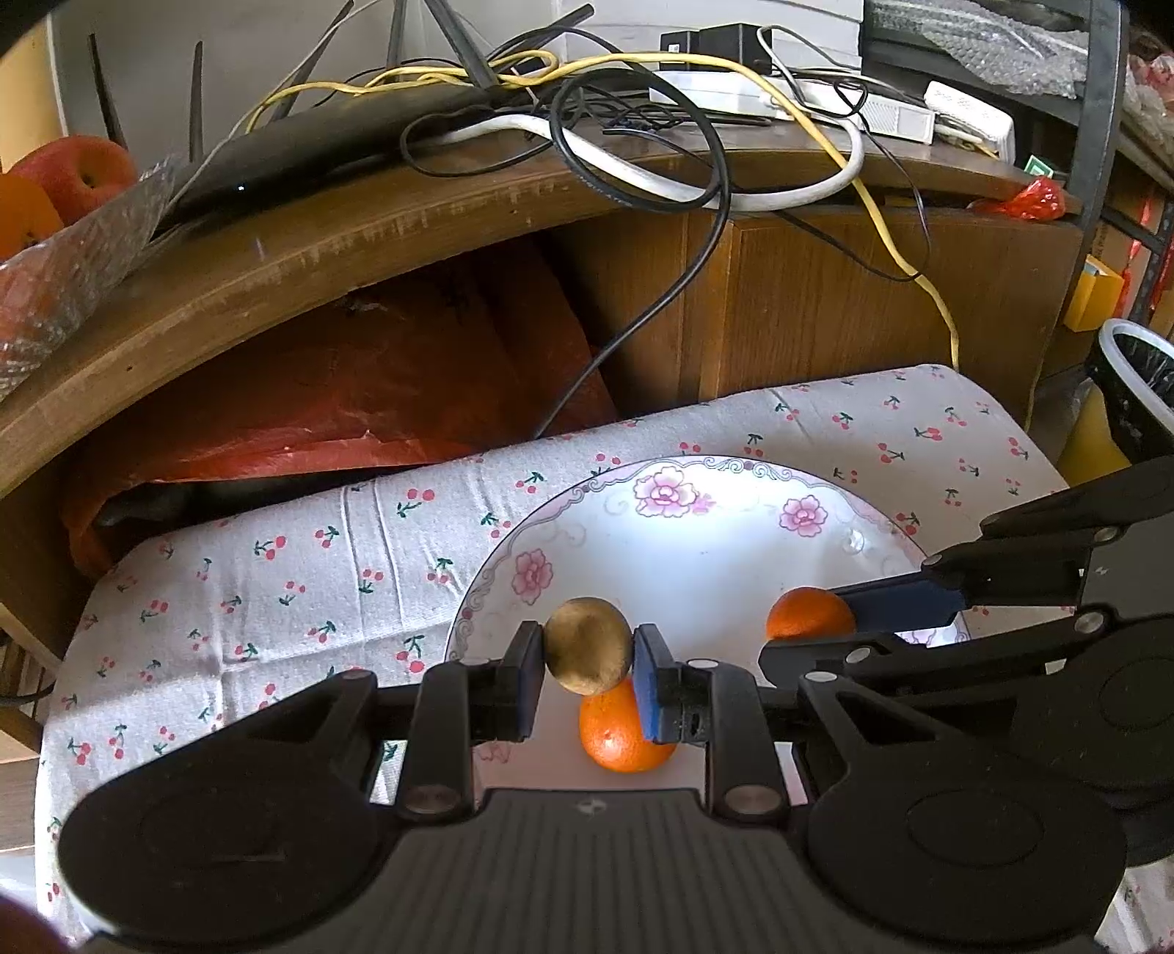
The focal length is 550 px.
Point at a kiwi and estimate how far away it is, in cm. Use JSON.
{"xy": [588, 634], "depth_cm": 15.3}
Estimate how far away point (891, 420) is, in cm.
27.4
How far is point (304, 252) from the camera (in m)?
0.142
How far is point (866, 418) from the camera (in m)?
0.274
